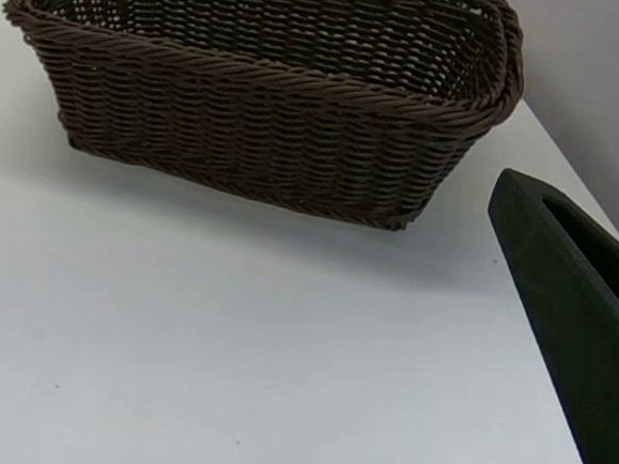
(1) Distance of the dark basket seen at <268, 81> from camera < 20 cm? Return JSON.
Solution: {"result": false}
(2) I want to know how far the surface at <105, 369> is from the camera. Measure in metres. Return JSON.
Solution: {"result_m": 0.311}
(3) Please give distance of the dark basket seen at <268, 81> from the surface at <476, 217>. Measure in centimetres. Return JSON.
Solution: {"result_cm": 17.1}
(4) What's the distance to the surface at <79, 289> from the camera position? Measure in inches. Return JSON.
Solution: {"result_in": 13.6}
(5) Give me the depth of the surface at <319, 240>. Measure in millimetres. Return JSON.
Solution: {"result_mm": 411}
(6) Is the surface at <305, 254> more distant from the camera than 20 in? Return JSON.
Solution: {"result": false}
